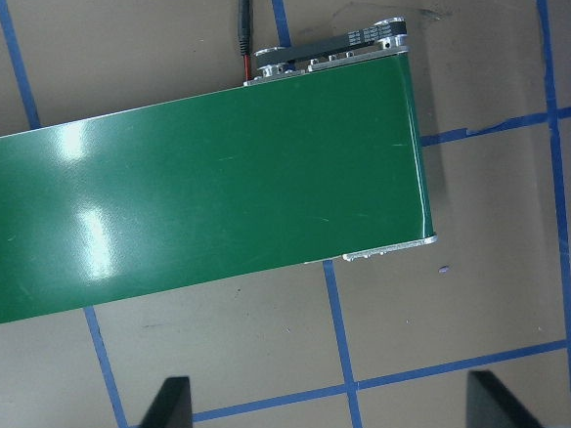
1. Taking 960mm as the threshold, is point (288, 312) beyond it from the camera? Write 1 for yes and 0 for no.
0
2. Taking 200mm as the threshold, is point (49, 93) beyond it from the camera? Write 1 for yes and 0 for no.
1
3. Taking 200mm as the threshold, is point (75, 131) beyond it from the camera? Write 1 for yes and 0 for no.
1
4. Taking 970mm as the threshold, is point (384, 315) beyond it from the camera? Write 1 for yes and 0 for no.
0
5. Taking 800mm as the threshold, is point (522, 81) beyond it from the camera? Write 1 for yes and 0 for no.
0
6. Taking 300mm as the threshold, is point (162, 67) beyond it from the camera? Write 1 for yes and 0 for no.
1
